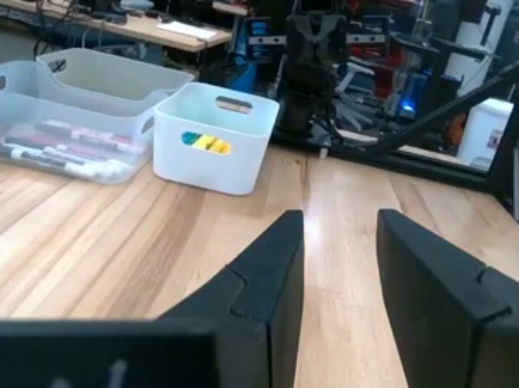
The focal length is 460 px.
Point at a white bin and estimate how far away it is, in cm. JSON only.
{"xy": [215, 113], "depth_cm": 69.5}
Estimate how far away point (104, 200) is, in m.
0.47
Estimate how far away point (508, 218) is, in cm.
69.5
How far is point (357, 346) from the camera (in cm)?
35.6
